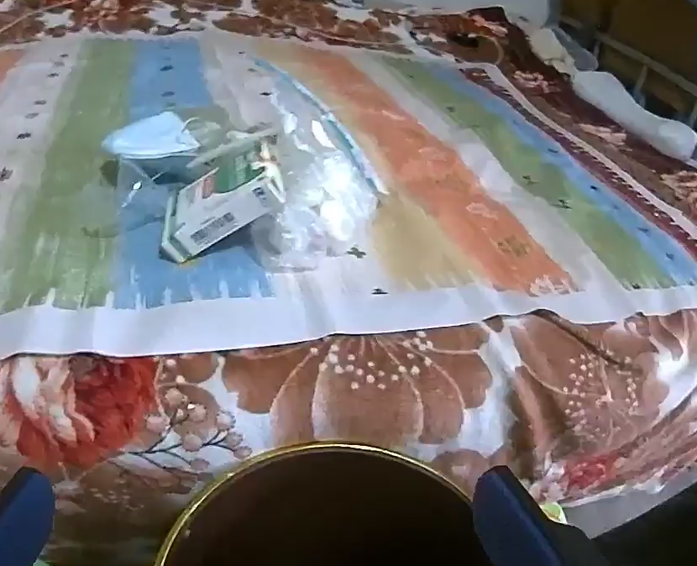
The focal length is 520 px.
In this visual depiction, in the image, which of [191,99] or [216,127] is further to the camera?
[191,99]

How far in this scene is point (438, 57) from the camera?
3.868ft

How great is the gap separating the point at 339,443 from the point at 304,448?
0.086 feet

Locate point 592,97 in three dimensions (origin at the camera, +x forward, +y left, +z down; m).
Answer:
(1.172, -0.643, -0.482)

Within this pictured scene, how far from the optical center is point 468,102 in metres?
0.936

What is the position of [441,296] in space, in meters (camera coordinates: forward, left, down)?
(0.416, -0.076, 0.010)

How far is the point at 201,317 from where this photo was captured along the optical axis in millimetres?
344

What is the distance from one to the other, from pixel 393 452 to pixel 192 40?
0.884 meters

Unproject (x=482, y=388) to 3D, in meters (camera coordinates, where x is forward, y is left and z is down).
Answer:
(0.385, -0.105, 0.079)

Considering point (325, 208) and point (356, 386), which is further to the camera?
point (325, 208)

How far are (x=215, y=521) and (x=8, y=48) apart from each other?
39.46 inches

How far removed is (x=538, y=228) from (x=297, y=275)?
0.324 m

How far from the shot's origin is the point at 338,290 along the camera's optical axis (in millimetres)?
395

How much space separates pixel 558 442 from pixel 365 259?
244 millimetres

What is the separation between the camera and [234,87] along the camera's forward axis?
0.731 metres

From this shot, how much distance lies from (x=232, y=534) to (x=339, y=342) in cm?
17.0

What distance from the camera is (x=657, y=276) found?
559mm

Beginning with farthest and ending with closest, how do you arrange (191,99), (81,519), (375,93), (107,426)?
(375,93) → (191,99) → (81,519) → (107,426)

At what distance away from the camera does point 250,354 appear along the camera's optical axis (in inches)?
13.11

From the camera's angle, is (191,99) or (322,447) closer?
(322,447)

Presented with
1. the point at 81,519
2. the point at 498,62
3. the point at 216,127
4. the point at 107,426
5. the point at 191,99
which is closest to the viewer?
the point at 107,426

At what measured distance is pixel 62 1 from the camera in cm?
98.9

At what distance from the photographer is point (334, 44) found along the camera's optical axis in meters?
1.096
